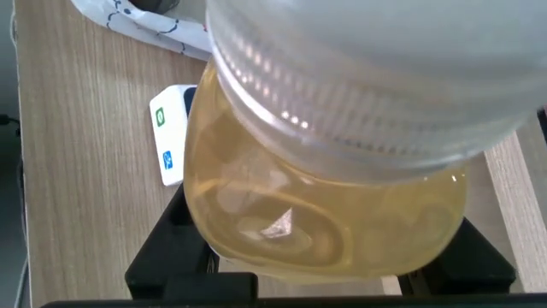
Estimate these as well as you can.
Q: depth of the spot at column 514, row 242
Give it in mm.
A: approximately 242mm
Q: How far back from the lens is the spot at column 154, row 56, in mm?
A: approximately 325mm
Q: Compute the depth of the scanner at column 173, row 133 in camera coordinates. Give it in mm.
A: approximately 274mm
